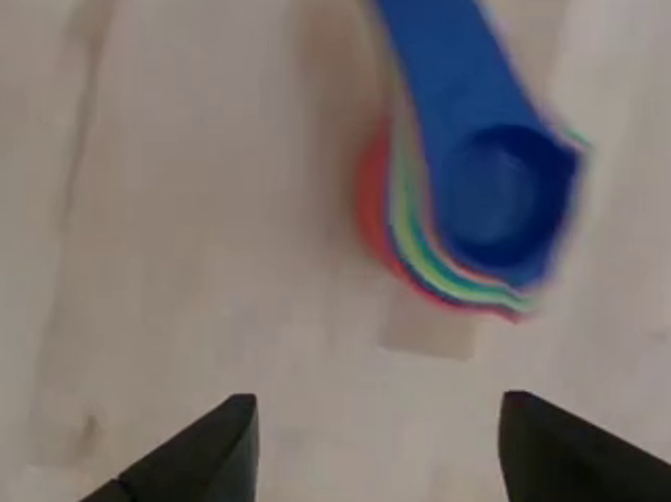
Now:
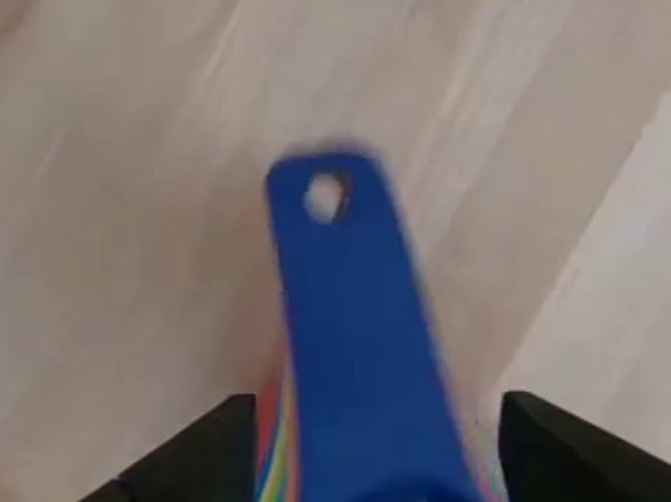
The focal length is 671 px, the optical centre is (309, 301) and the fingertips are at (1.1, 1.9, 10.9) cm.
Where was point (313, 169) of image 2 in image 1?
out of view
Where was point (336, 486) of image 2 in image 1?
[445, 151]
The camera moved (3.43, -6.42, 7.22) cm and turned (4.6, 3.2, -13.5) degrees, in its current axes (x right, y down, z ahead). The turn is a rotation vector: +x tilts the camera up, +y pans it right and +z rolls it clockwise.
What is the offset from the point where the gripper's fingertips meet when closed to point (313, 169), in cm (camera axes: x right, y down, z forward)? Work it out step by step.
In image 1: out of view, so can't triangulate
Depth ≈ 14.8 cm
Right of the camera = (x − centre x) × depth ÷ focal length = (313 − 309) × 14.8 ÷ 671 = 0.1 cm
Down from the camera = (y − centre y) × depth ÷ focal length = (169 − 301) × 14.8 ÷ 671 = -2.9 cm
Offset = (right, down, depth) − fingertips = (0.1, -2.9, 14.8) − (1.1, 1.9, 10.9) = (-1.0, -4.8, 3.9) cm
Between the fingers? no
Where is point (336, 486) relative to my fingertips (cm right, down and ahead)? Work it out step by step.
In image 1: (445, 151)
Lens distortion: small
With the camera's turn undone = (445, 151) rotated by (-4.6, -3.2, 13.5) degrees = (429, 238)
Disparity in y = 238 − 486 = -248 px
Pixels from centre = 238 − 301 = -63 px
Depth = (focal length × move down − pixels from centre × move ahead) ÷ disparity = (671 × (-6.42) − (-63) × 7.22) ÷ (-248) = (-4307.82 − (-454.86)) ÷ (-248) = -3852.96 ÷ (-248) = 15.5 cm
Right of the camera = (x − centre x) × depth ÷ focal length = (336 − 309) × 15.5 ÷ 671 = 0.6 cm
Down from the camera = (y − centre y) × depth ÷ focal length = (486 − 301) × 15.5 ÷ 671 = 4.3 cm
Offset = (right, down, depth) − fingertips = (0.6, 4.3, 15.5) − (1.1, 1.9, 10.9) = (-0.5, 2.4, 4.6) cm
Between the fingers? no
